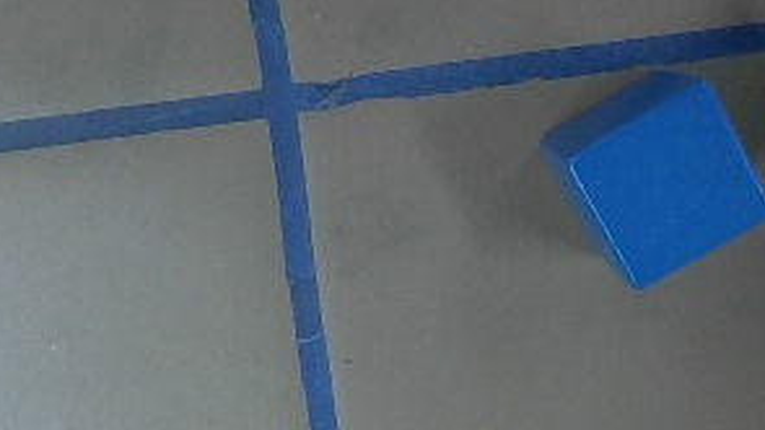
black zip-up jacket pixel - Not in this picture.
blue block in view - Yes.
